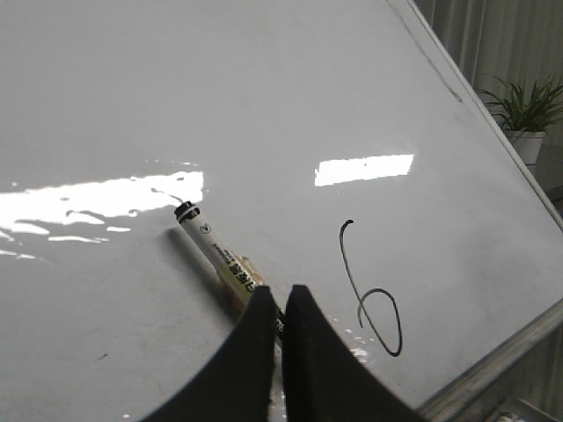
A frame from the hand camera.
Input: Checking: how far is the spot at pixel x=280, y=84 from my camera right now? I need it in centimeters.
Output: 41.7
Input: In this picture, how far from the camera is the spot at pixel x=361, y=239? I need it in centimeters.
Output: 36.7
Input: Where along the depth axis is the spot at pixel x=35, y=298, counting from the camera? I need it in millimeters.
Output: 224
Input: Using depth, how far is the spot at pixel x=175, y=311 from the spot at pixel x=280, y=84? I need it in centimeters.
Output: 24.4
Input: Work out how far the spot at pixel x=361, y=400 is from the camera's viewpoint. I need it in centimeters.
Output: 6.7
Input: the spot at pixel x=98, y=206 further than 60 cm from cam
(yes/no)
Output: No.
